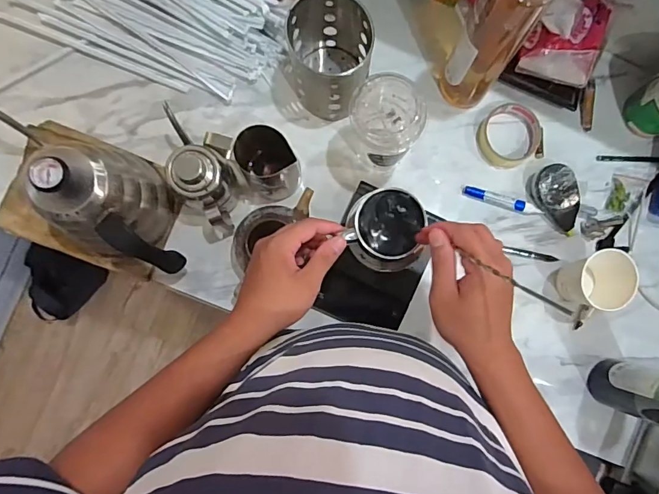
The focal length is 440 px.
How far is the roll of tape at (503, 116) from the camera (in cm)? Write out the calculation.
Edges: (475, 135), (543, 135)
True size parallel to the image plane ≈ 9.7 cm
Size in pixels = 543 − 475 = 68 px
Distance = focal length × true size ÷ size in pixels = 440 × 9.7 ÷ 68 = 62.8 cm
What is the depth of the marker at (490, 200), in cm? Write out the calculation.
Edges: (461, 190), (526, 208)
True size parallel to the image plane ≈ 9.6 cm
Size in pixels = √((526 − 461)² + (208 − 190)²) = 67 px
Distance = focal length × true size ÷ size in pixels = 440 × 9.6 ÷ 67 = 63.0 cm
